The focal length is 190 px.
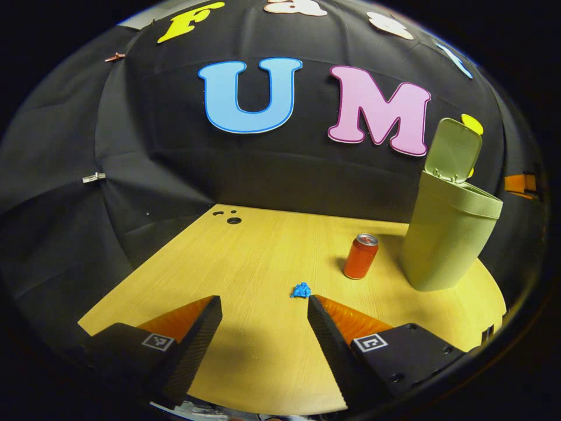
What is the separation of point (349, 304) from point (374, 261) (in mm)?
199

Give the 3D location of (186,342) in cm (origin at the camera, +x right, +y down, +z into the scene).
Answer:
(-4.9, 8.2, 6.7)

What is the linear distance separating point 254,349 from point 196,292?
18.4 centimetres

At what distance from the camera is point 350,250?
16.15 inches

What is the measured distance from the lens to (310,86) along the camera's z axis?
0.460m

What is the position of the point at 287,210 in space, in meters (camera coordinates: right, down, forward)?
(0.029, -0.002, 0.734)

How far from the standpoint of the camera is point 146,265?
376mm

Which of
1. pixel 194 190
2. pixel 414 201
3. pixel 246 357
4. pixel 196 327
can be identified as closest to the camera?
pixel 196 327

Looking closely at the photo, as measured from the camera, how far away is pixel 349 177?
61.2cm

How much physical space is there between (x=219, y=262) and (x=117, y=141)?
2.133 ft

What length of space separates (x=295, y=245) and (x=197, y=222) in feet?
1.208

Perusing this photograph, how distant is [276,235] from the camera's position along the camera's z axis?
0.588 metres

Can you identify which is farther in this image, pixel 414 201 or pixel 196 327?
pixel 414 201

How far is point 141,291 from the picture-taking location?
290 millimetres

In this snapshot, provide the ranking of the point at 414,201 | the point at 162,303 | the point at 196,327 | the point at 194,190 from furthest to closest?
the point at 194,190
the point at 414,201
the point at 162,303
the point at 196,327

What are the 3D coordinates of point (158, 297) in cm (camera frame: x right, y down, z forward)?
(-25.0, 20.6, 28.9)

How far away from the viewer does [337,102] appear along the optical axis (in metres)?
0.477

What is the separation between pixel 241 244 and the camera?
524 mm

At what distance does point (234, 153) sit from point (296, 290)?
53.0 cm

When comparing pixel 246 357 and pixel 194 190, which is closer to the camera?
pixel 246 357

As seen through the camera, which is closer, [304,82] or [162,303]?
[162,303]

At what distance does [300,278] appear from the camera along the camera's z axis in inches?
16.07

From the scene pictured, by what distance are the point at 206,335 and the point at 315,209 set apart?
650 millimetres
